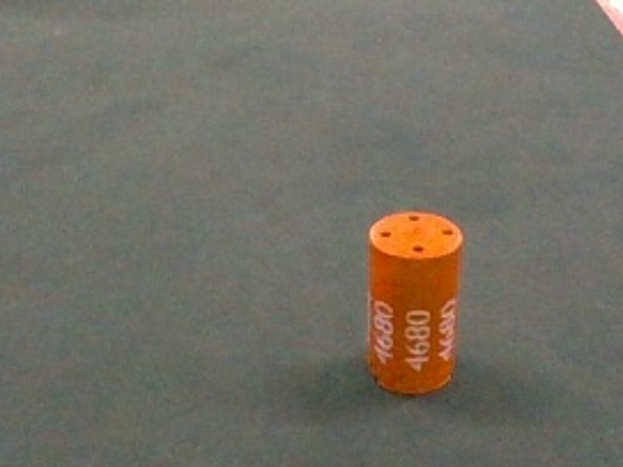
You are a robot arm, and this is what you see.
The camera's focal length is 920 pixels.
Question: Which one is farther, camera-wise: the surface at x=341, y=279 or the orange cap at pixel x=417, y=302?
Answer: The surface at x=341, y=279.

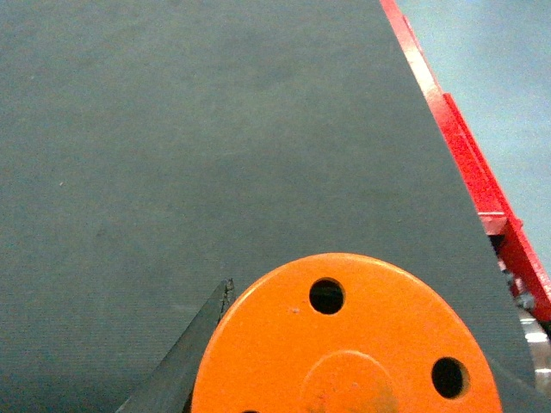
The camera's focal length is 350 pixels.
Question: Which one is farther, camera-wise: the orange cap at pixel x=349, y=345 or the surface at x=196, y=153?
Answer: The surface at x=196, y=153.

